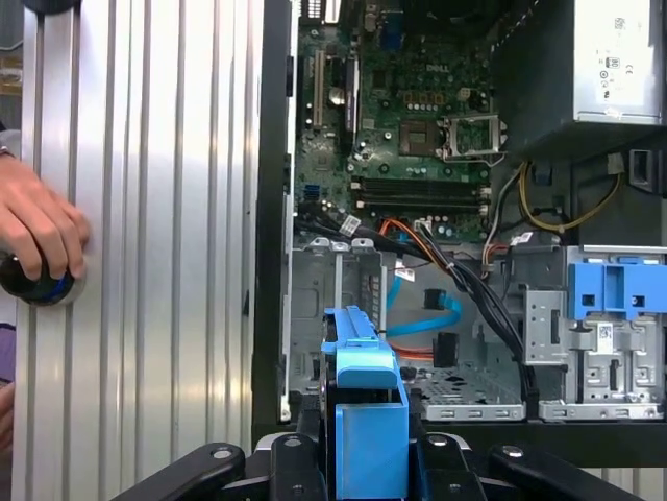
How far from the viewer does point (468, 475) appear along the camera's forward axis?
0.095m

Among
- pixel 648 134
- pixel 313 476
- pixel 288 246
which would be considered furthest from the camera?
pixel 648 134

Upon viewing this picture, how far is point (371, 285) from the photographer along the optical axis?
39.0cm

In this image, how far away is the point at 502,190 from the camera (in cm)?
47.6

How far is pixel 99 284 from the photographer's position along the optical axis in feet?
1.536

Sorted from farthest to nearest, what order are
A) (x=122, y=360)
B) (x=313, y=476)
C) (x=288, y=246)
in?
1. (x=122, y=360)
2. (x=288, y=246)
3. (x=313, y=476)

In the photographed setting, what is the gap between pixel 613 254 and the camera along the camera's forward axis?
1.106 ft

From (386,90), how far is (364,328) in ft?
1.267

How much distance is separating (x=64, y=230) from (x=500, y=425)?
44.8 cm

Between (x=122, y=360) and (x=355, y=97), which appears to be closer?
(x=355, y=97)

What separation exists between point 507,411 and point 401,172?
0.272 metres

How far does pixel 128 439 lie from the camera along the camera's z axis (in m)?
0.466

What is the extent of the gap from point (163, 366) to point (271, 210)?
272mm

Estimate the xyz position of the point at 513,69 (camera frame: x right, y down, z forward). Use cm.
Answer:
(19.8, -20.2, 44.6)

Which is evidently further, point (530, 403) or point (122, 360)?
point (122, 360)

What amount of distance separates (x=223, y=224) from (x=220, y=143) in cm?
9.5

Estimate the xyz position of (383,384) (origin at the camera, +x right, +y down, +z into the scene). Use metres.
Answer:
(0.015, 0.038, 0.122)

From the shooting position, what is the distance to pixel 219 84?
484mm

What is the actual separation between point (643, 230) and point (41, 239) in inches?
22.30

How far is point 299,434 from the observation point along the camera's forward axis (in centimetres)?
11.7

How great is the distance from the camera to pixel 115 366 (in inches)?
18.38

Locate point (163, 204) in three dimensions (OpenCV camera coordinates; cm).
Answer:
(-19.4, -5.9, 47.6)
